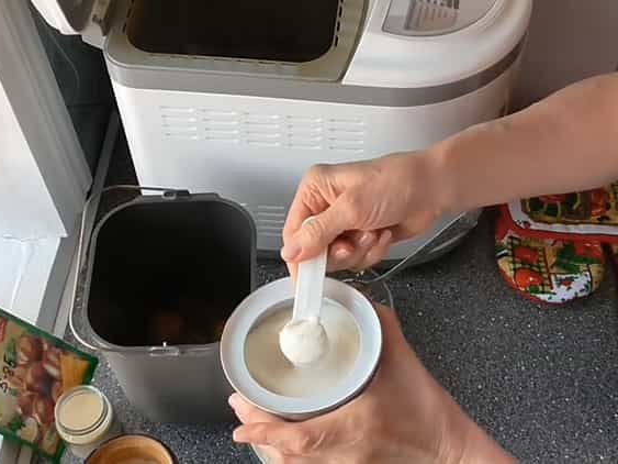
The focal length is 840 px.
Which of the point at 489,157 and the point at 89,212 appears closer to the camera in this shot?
the point at 489,157

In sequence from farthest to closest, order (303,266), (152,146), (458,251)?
(458,251), (152,146), (303,266)

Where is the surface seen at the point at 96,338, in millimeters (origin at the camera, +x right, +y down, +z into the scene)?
(-164, 82, 642)

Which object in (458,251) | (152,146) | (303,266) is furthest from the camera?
(458,251)

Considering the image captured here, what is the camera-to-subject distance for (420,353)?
806 mm

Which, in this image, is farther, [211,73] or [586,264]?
[586,264]

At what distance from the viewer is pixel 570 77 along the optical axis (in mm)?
942

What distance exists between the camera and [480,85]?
2.17ft

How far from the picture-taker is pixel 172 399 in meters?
0.72

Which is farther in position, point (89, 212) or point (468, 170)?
point (89, 212)

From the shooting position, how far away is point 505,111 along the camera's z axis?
0.75 m

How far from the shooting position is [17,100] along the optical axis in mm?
731

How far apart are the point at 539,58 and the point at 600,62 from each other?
66mm

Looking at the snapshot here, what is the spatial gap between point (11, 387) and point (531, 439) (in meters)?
0.46

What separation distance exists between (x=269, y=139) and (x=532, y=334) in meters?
0.32

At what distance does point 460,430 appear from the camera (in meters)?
0.61

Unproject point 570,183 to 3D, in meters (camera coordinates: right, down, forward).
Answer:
(0.20, -0.04, 0.66)

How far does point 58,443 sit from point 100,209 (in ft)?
0.85

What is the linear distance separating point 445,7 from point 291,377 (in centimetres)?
32

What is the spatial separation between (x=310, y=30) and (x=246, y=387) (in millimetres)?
393

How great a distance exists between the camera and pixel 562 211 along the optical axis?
85 cm

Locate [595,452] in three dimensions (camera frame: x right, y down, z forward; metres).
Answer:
(0.25, 0.19, 0.75)

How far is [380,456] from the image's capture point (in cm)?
60
